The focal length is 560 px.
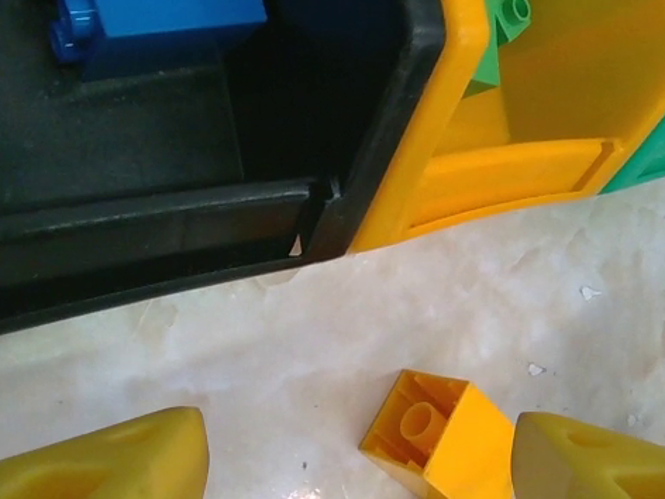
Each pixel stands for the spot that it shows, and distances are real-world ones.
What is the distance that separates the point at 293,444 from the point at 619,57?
16.9cm

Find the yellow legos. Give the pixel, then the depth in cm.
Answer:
[447, 446], 16.2 cm

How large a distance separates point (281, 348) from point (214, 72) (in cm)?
8.3

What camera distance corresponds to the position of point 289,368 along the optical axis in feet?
0.56

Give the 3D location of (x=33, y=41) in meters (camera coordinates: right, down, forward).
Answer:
(-0.072, -0.050, 0.134)

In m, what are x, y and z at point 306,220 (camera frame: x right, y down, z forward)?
(-0.006, -0.007, 0.130)

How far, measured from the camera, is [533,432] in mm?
83

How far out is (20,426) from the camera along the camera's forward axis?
0.13 metres

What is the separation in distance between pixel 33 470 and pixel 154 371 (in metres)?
0.08

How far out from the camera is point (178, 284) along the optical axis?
0.12 metres

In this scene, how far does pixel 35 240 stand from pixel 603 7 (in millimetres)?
190

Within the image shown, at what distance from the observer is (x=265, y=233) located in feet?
0.42

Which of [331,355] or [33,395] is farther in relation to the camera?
[331,355]

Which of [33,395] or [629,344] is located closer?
[33,395]

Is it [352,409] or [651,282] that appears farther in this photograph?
[651,282]

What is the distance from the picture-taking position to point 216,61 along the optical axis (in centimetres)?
15.8

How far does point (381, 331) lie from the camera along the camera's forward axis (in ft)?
0.62

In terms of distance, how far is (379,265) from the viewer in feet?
0.63
